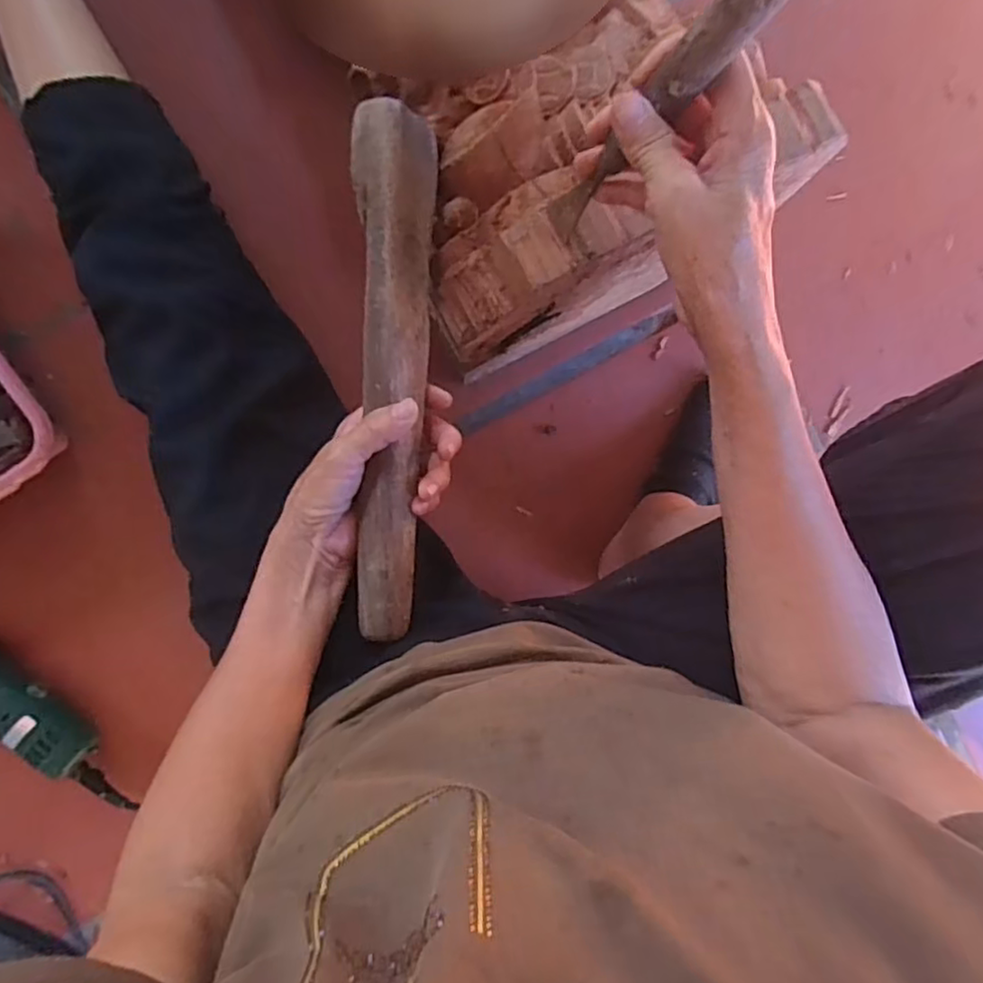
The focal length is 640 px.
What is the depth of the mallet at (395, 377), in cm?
41.3
